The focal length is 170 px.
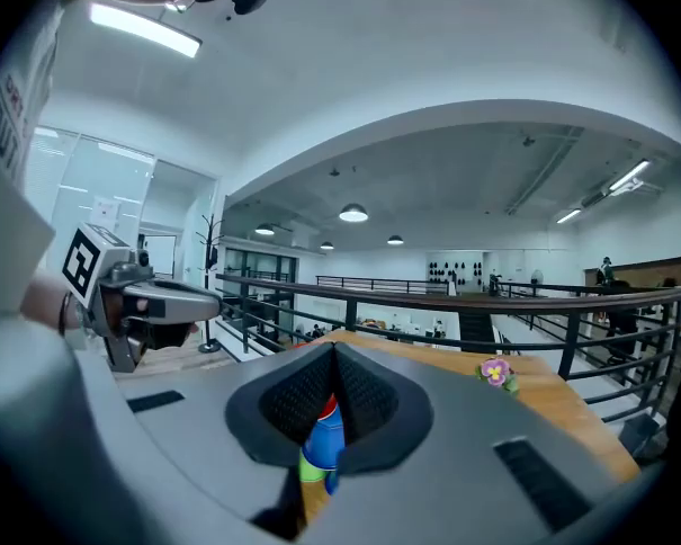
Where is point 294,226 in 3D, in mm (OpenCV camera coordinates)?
(-1490, -1467, 5268)

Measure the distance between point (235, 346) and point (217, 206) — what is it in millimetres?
1911

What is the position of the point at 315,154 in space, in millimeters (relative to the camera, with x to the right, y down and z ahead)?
(-218, -1044, 1314)

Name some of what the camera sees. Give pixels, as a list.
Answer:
- blue cup (326, 440)

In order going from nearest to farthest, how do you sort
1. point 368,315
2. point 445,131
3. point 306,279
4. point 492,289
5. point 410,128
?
point 410,128
point 445,131
point 492,289
point 368,315
point 306,279

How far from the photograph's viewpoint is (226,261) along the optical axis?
5.214m

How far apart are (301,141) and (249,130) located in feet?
5.804

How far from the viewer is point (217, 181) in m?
1.909

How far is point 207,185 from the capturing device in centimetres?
202.8

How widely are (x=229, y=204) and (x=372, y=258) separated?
5279 mm

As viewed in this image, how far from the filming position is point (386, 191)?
4199mm

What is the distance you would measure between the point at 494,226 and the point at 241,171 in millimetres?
6648

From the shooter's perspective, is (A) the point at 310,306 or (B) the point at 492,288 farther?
(A) the point at 310,306

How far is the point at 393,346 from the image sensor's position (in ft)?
2.387

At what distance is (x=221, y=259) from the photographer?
4853 mm

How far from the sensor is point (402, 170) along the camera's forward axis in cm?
321.2

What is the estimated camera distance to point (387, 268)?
6.350 metres

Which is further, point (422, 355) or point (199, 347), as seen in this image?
point (199, 347)
